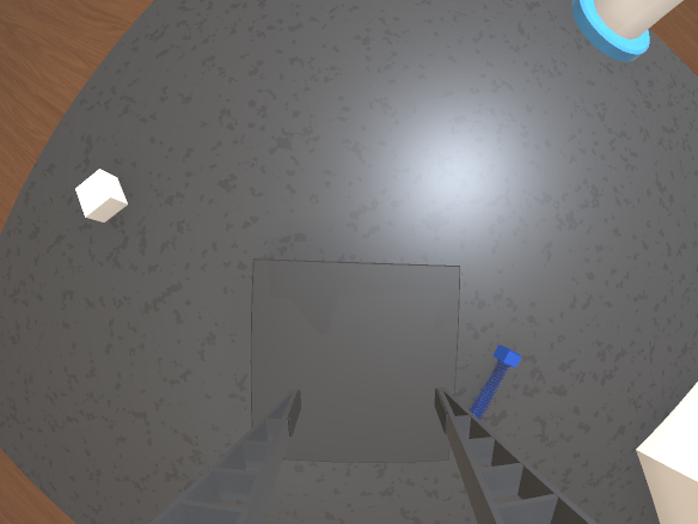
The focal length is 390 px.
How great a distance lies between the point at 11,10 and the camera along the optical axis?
36.57 inches

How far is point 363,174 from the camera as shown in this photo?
10.62 inches

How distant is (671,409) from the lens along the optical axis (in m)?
0.260

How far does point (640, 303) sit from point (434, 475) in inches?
8.80

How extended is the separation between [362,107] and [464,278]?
0.477 feet

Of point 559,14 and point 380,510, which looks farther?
point 559,14

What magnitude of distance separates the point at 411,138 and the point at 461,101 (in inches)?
2.10

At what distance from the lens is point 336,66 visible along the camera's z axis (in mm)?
275

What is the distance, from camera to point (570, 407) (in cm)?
26.1

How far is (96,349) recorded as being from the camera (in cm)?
26.0

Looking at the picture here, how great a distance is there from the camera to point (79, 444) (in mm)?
254

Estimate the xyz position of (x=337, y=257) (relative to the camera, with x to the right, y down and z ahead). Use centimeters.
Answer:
(-0.8, -0.3, 26.6)

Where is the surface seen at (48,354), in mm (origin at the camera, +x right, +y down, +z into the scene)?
(-259, 79, 259)

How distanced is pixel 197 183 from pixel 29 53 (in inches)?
55.09

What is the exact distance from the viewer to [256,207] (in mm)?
268
